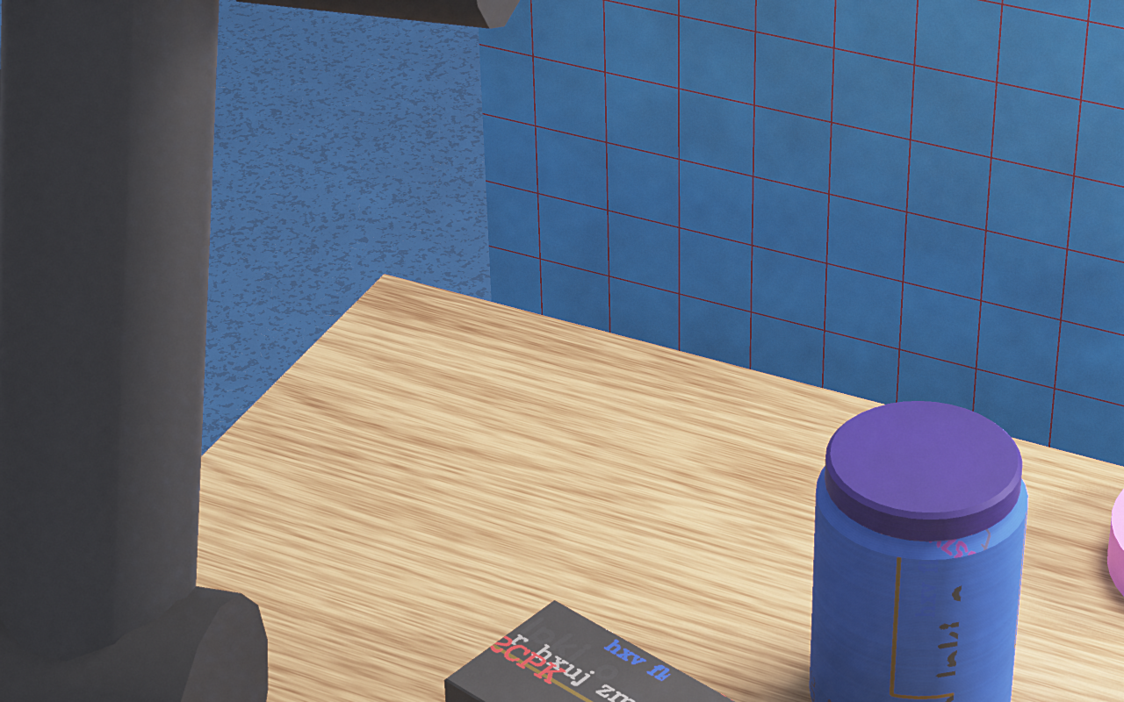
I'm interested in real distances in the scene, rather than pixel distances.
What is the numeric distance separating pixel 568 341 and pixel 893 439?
13.19 inches

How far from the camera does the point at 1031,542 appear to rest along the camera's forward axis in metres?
1.33

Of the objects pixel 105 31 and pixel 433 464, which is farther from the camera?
pixel 433 464

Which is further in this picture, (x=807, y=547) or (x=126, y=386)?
(x=807, y=547)

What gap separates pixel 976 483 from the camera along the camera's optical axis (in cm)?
114.5

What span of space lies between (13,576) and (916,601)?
0.38 m

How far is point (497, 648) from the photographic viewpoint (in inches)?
45.81

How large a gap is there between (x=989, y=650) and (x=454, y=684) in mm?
226

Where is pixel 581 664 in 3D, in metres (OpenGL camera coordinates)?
(0.008, -0.129, -1.154)

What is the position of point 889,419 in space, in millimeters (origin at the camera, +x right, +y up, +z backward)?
(138, -29, -1182)

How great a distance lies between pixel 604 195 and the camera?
1.61 m

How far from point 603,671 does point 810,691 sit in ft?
0.41

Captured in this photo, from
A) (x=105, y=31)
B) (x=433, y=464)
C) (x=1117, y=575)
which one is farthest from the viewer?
(x=433, y=464)

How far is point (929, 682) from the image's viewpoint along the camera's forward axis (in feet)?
3.85

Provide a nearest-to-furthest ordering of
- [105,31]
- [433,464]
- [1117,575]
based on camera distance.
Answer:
[105,31], [1117,575], [433,464]

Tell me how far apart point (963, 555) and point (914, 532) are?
0.076ft

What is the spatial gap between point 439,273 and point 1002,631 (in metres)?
1.81

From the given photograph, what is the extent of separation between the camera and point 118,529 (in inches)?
38.15

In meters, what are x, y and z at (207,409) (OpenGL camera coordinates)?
(-0.348, -0.057, -2.754)

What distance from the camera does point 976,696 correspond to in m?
1.19

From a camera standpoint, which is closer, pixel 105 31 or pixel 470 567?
pixel 105 31

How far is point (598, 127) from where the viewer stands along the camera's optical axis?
1.59 metres

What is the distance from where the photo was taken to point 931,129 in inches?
58.60
